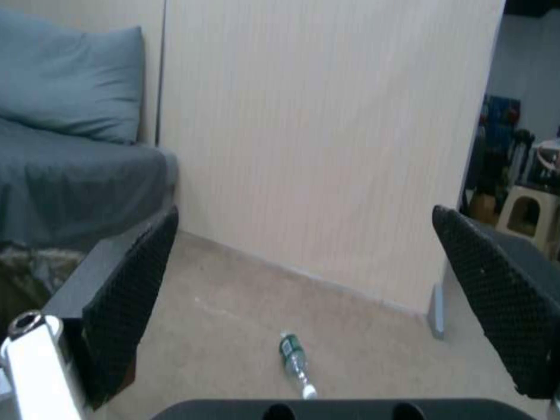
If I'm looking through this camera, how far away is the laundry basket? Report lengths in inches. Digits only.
Not in the image
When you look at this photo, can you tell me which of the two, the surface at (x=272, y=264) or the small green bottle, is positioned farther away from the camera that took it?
surface at (x=272, y=264)
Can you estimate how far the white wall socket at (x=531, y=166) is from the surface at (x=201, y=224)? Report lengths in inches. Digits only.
Not in view
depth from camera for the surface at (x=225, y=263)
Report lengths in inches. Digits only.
47.7
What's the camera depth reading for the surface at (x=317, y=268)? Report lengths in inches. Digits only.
49.2
